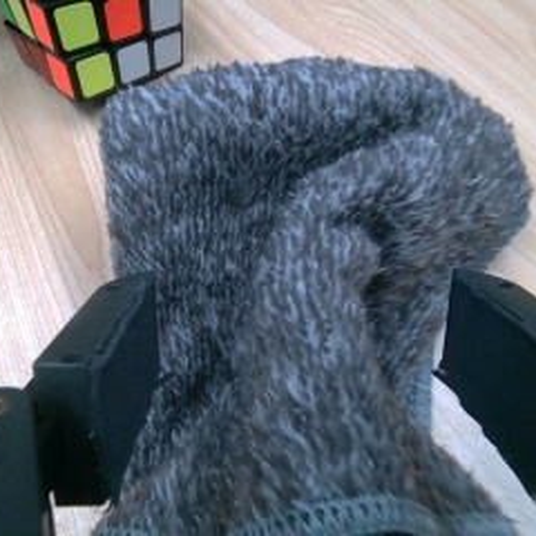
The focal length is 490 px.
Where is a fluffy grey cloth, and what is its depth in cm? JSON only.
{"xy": [380, 206], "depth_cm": 12.4}
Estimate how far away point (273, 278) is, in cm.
9.7
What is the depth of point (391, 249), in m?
0.129
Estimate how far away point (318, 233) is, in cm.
10.4
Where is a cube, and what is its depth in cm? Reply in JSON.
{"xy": [99, 45], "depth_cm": 17.6}
